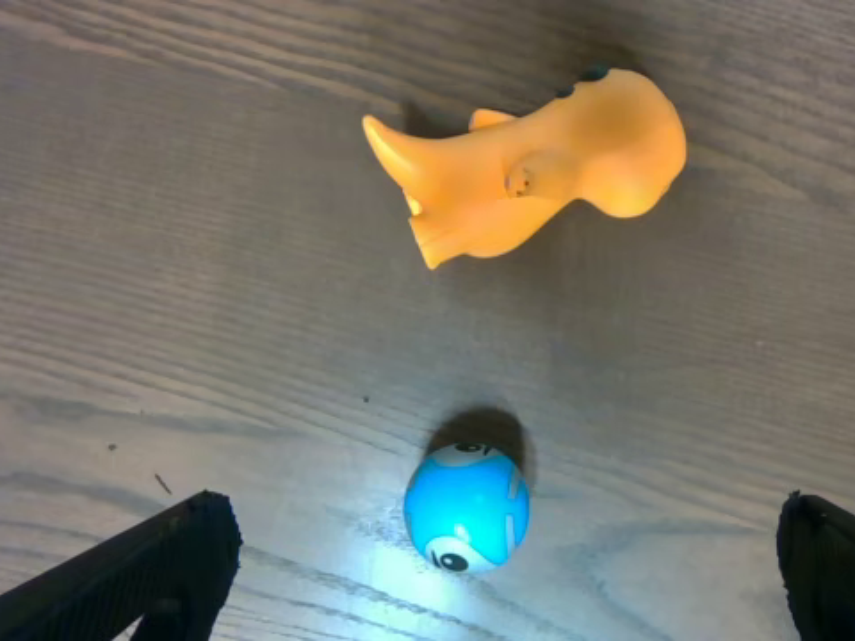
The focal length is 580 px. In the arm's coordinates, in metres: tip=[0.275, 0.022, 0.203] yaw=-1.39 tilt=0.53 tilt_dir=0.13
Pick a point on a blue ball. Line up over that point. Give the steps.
Blue ball: pixel (467, 492)
Spot straight below the gripper: (486, 415)
Error right in the image ~ -0.008 m
Error up in the image ~ -0.028 m
Image right, in the arm's axes = (cos(yaw), sin(yaw)) = (cos(-1.39), sin(-1.39)) = (0.180, -0.984)
Image up, in the arm's axes = (-sin(yaw), cos(yaw)) = (0.984, 0.180)
Move = error right * image right + error up * image up = -0.008 * (0.180, -0.984) + (-0.028) * (0.984, 0.180) = (-0.029, 0.003) m
New position = tip + move = (0.275, 0.022) + (-0.029, 0.003) = (0.246, 0.025) m
Length of the move = sqrt((-0.029)**2 + 0.003**2) = 0.029 m
Lined up to begin with (within 0.02 m)? 0.029 >= 0.02, so no
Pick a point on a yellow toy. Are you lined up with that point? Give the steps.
Yellow toy: pixel (487, 180)
Spot straight below the gripper: (486, 415)
Error right in the image ~ -0.001 m
Error up in the image ~ 0.108 m
Image right, in the arm's axes = (cos(yaw), sin(yaw)) = (cos(-1.39), sin(-1.39)) = (0.180, -0.984)
Image up, in the arm's axes = (-sin(yaw), cos(yaw)) = (0.984, 0.180)
Move = error right * image right + error up * image up = -0.001 * (0.180, -0.984) + 0.108 * (0.984, 0.180) = (0.106, 0.020) m
New position = tip + move = (0.275, 0.022) + (0.106, 0.020) = (0.381, 0.042) m
Length of the move = sqrt(0.106**2 + 0.020**2) = 0.108 m
Lined up (within 0.02 m)? 0.108 >= 0.02, so no
